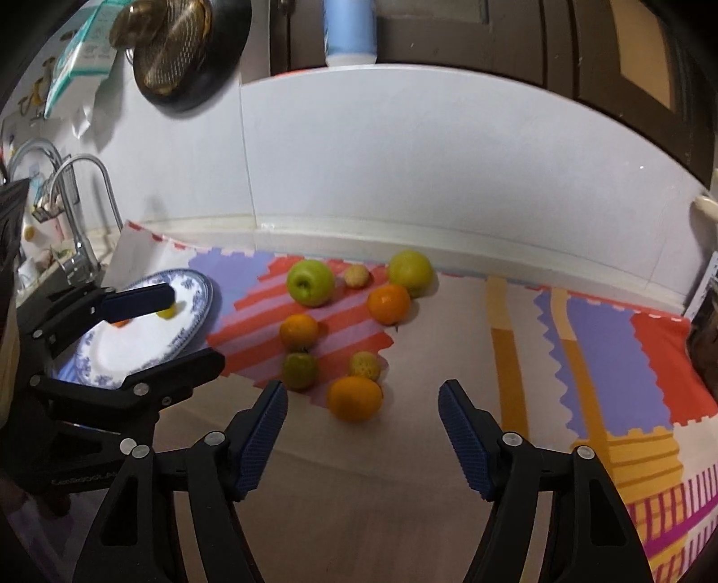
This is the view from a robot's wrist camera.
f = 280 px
Can the camera see the green apple right now? (Y/N)

Y.

Give the pixel coordinates of a greenish tomato.

(299,369)

